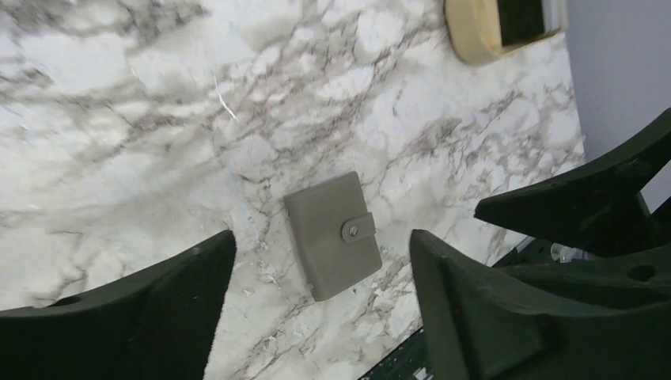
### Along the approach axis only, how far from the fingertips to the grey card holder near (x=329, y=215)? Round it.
11 cm

